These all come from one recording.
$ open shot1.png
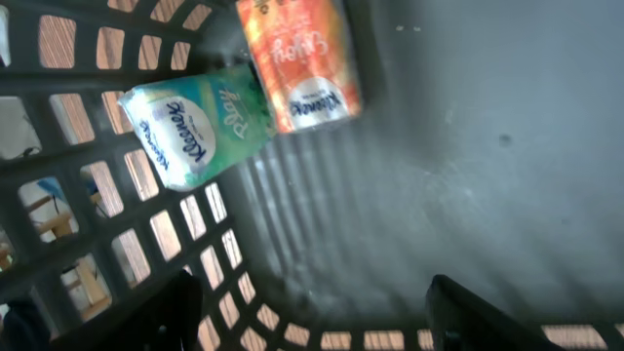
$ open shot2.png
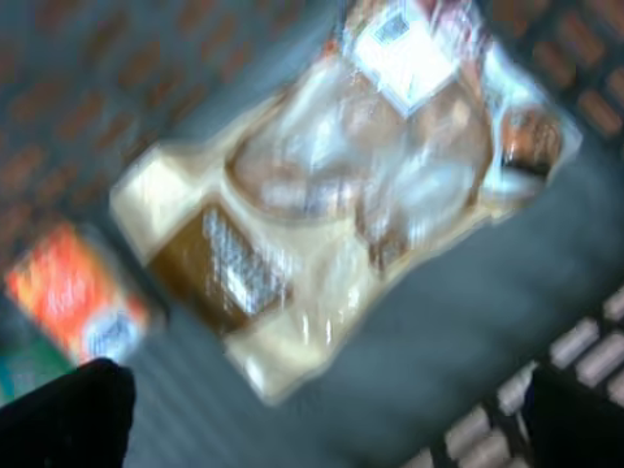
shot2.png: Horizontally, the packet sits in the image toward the left.
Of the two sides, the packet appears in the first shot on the left.
